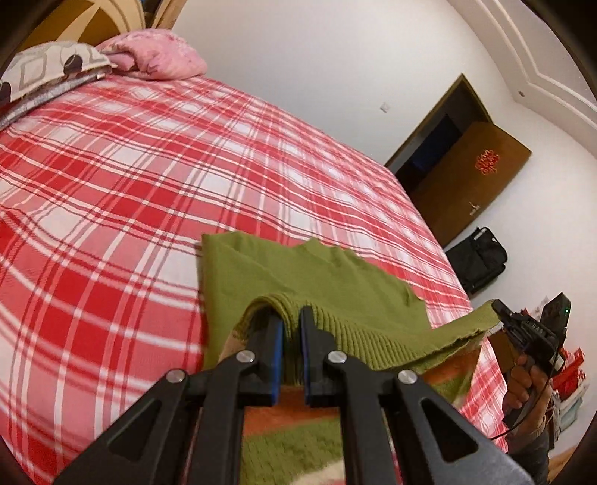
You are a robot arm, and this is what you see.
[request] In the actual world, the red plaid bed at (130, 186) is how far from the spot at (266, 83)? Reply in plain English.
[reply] Close to 1838 millimeters.
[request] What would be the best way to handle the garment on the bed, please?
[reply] Grip it gently, without stretching it.
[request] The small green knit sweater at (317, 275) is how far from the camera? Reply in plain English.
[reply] Approximately 328 millimeters.
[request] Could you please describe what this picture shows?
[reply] A robotic gripper is holding part of a green garment on a bed with a checked red and white cover, while a person's hand holds another gripper device on the right, with an open door in the background.
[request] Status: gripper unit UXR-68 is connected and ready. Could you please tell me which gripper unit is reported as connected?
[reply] Unit UXR-68.
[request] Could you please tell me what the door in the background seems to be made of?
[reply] The door appears to be made of wood.
